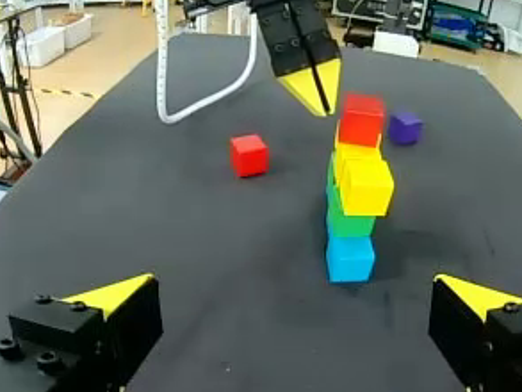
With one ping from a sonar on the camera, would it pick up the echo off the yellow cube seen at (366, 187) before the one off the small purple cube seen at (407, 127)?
yes
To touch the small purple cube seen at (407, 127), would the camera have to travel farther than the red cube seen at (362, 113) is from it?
yes
